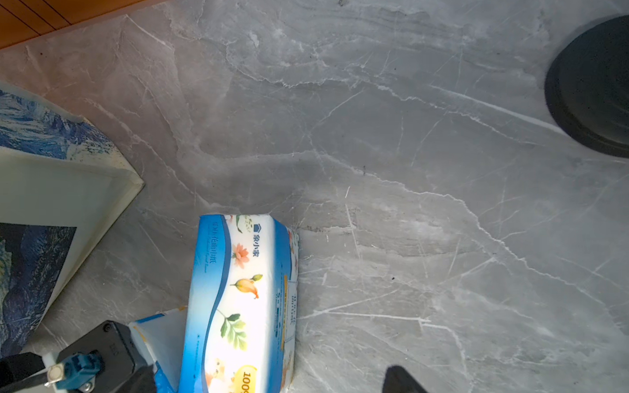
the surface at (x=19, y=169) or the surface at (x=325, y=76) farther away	The surface at (x=325, y=76).
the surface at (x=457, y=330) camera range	26.3cm.
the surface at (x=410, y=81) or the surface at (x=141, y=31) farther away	The surface at (x=141, y=31).
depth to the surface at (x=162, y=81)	38.6cm.
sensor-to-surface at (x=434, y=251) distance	28.2cm.
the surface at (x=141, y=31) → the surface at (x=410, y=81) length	38.1cm.
